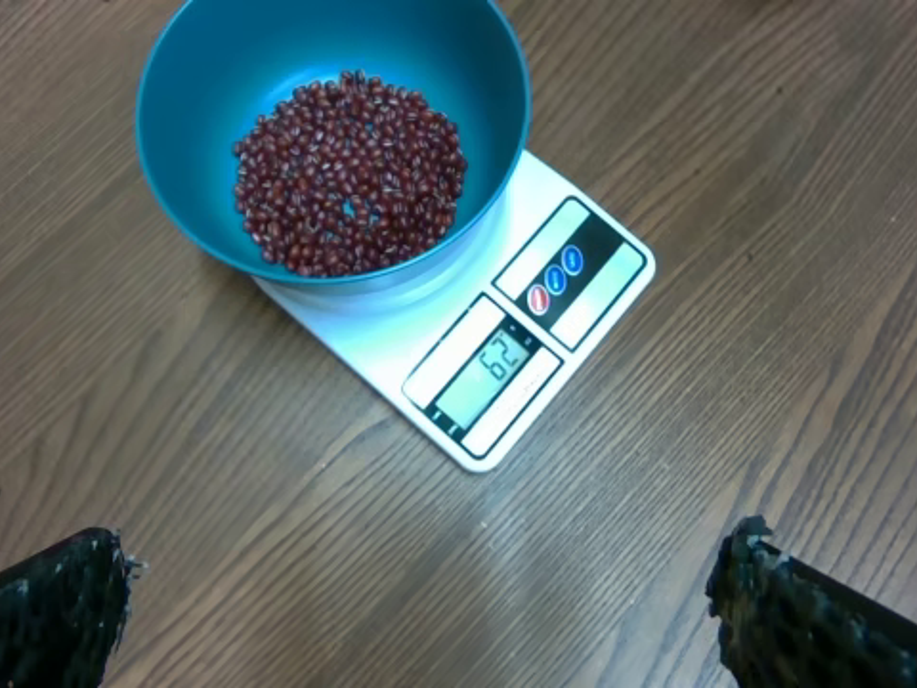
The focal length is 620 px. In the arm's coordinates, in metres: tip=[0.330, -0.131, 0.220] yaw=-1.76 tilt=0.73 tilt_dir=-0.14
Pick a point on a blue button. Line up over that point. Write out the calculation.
Blue button: at (554, 278)
Where the gripper would land: (445, 534)
Error right in the picture ~ 0.057 m
Error up in the picture ~ 0.129 m
Picture right, in the arm's axes = (cos(yaw), sin(yaw)) = (cos(-1.76), sin(-1.76)) = (-0.188, -0.982)
Picture up, in the arm's axes = (-sin(yaw), cos(yaw)) = (0.982, -0.188)
Move = error right * picture right + error up * picture up = 0.057 * (-0.188, -0.982) + 0.129 * (0.982, -0.188) = (0.116, -0.080) m
New position = tip + move = (0.330, -0.131) + (0.116, -0.080) = (0.446, -0.211) m
Distance to move = sqrt(0.116**2 + (-0.080)**2) = 0.141 m
Lined up already (within 0.02 m)? 0.141 >= 0.02, so no
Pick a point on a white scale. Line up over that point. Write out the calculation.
White scale: at (470, 341)
Where the gripper would land: (445, 534)
Error right in the picture ~ 0.012 m
Error up in the picture ~ 0.095 m
Picture right, in the arm's axes = (cos(yaw), sin(yaw)) = (cos(-1.76), sin(-1.76)) = (-0.188, -0.982)
Picture up, in the arm's axes = (-sin(yaw), cos(yaw)) = (0.982, -0.188)
Move = error right * picture right + error up * picture up = 0.012 * (-0.188, -0.982) + 0.095 * (0.982, -0.188) = (0.091, -0.030) m
New position = tip + move = (0.330, -0.131) + (0.091, -0.030) = (0.421, -0.161) m
Distance to move = sqrt(0.091**2 + (-0.030)**2) = 0.096 m
Lined up already (within 0.02 m)? 0.096 >= 0.02, so no
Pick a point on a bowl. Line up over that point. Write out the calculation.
Bowl: at (241, 50)
Where the gripper would land: (445, 534)
Error right in the picture ~ -0.100 m
Error up in the picture ~ 0.227 m
Picture right, in the arm's axes = (cos(yaw), sin(yaw)) = (cos(-1.76), sin(-1.76)) = (-0.188, -0.982)
Picture up, in the arm's axes = (-sin(yaw), cos(yaw)) = (0.982, -0.188)
Move = error right * picture right + error up * picture up = -0.100 * (-0.188, -0.982) + 0.227 * (0.982, -0.188) = (0.242, 0.056) m
New position = tip + move = (0.330, -0.131) + (0.242, 0.056) = (0.572, -0.075) m
Distance to move = sqrt(0.242**2 + 0.056**2) = 0.248 m
Lined up already (within 0.02 m)? 0.248 >= 0.02, so no
